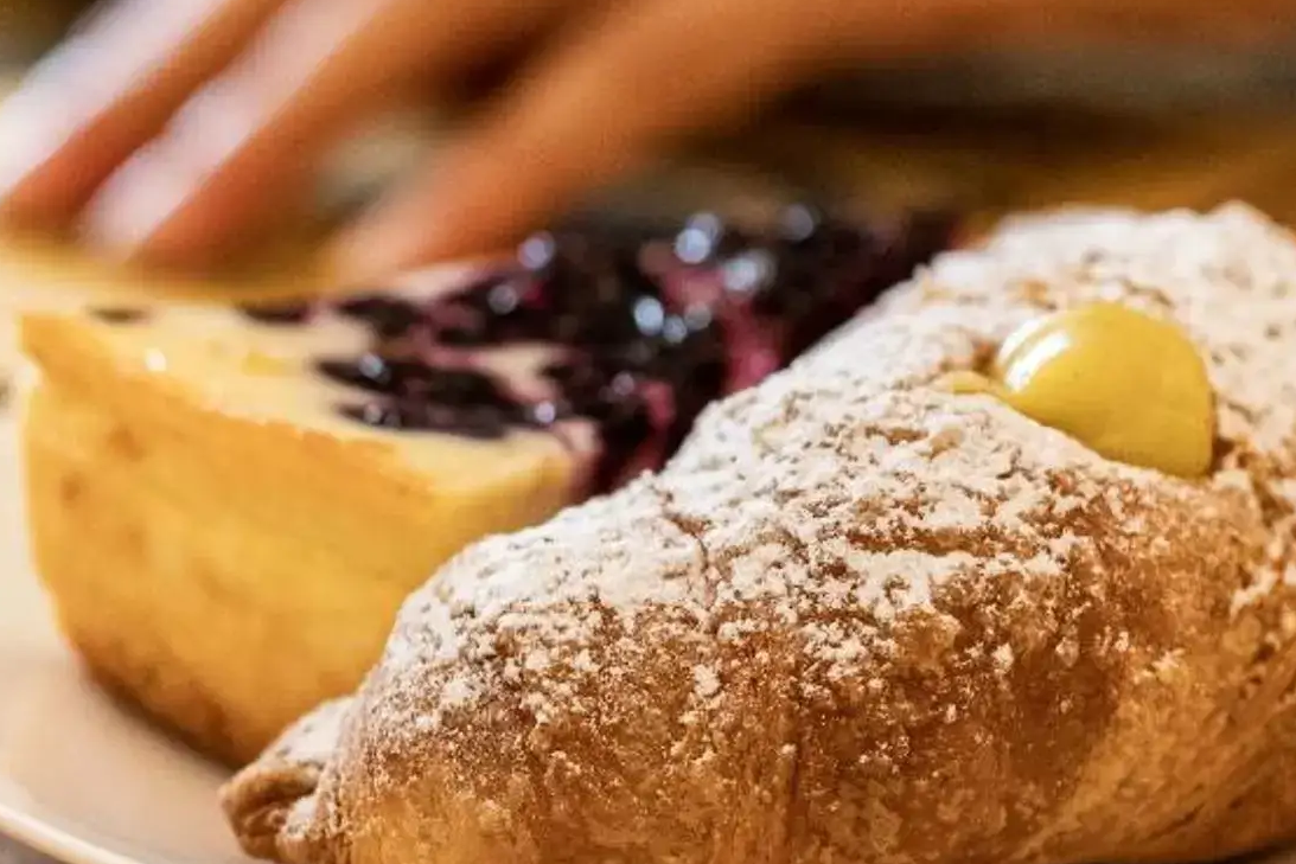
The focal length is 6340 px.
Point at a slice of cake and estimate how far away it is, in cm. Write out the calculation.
Position in the image: (388, 440)
Edges: (45, 580), (947, 223)
Span in pixels = sqrt((947 - 45)^2 + (580 - 223)^2) = 970 px
True span ≈ 10.3 cm
Depth = focal length * true span / span in pixels = 6340 * 10.3 / 970 = 67.3 cm
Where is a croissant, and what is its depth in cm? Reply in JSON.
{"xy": [924, 618], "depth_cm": 62.7}
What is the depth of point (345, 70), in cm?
85.5
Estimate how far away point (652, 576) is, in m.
0.631
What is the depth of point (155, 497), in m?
0.669
